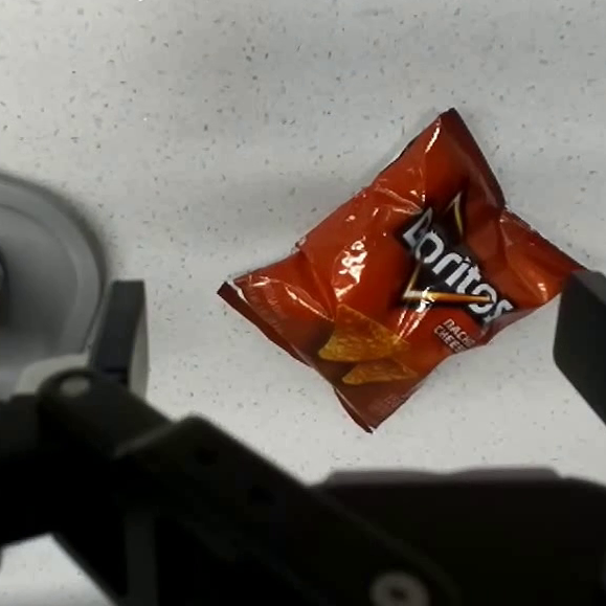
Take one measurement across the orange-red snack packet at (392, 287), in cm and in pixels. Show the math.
True span ≈ 13.5 cm
Edge pixels: (299, 360), (504, 200)
Apparent span = √((504 − 299)² + (360 − 200)²) = 260 px
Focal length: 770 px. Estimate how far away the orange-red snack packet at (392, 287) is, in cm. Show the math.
Depth = focal length × true span ÷ apparent span = 770 × 13.5 ÷ 260 = 40.0 cm
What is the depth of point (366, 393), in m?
0.423
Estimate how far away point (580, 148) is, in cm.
39.4
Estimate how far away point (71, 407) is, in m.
0.111
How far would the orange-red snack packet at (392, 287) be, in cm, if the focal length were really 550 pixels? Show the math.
Depth = focal length × true span ÷ apparent span = 550 × 13.5 ÷ 260 = 28.6 cm
